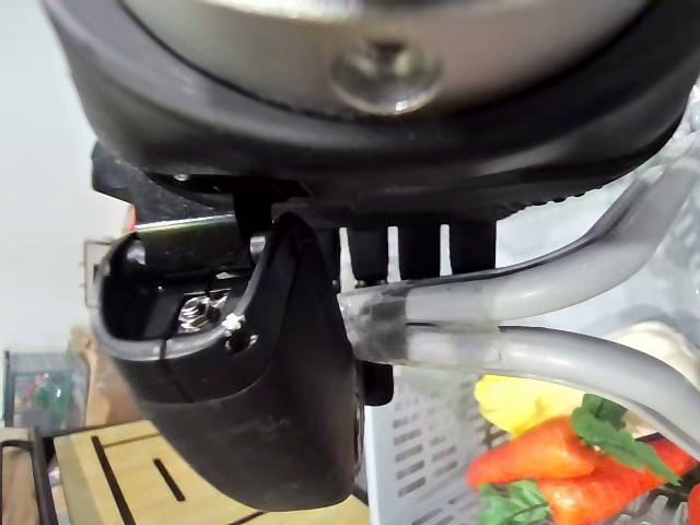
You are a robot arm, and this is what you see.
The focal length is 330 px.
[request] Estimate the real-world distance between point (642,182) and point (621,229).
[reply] 1.7 cm
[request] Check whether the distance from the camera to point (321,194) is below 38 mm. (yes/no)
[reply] No
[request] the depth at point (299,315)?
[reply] 6.5 cm
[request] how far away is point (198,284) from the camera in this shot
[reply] 6.5 cm
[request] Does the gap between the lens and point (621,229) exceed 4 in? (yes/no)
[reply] No
